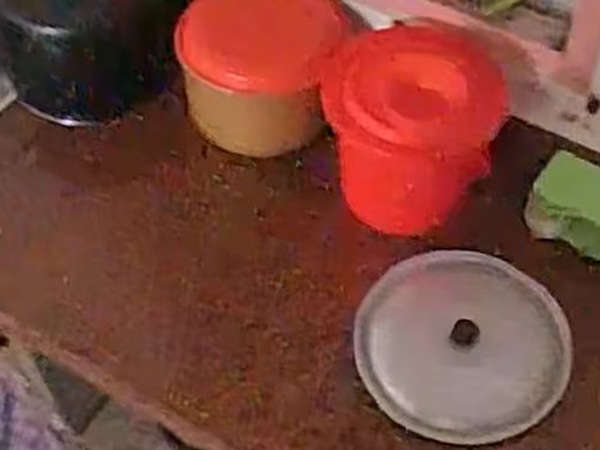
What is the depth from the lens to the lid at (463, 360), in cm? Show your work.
Opposite edges: (352, 348), (573, 348)
Physical size across the view ≈ 27.5 cm
Size in pixels = 573 − 352 = 221 px
Focal length ≈ 940 px
Depth = focal length × physical size ÷ size in pixels = 940 × 27.5 ÷ 221 = 117.0 cm
